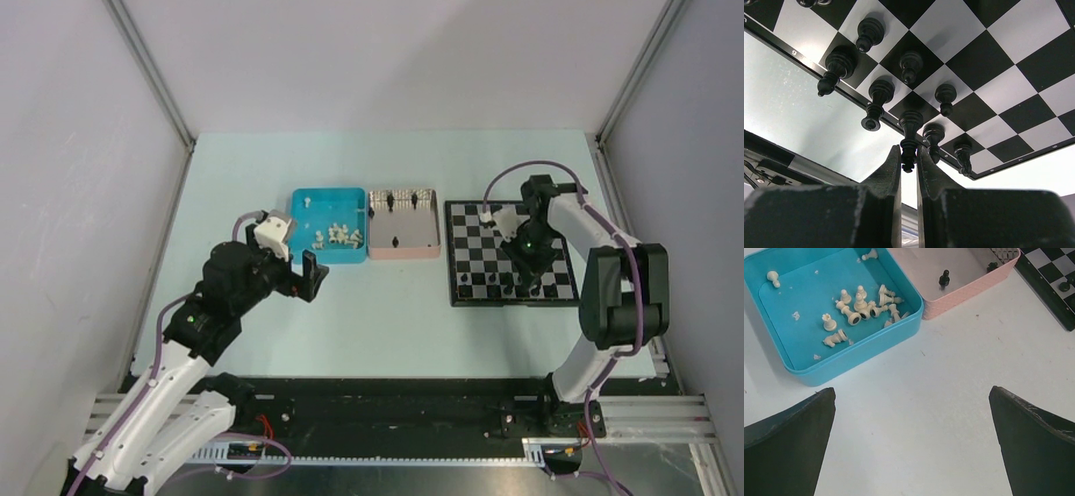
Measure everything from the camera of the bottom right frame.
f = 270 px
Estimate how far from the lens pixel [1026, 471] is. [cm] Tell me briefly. 10.4 cm.
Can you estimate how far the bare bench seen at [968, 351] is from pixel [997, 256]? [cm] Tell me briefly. That's roughly 17.7 cm.
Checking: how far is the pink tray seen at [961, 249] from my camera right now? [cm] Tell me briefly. 42.7 cm, roughly.
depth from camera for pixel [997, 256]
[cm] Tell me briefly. The depth is 42.2 cm.
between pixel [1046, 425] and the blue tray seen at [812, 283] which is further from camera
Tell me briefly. The blue tray seen at [812, 283] is further.
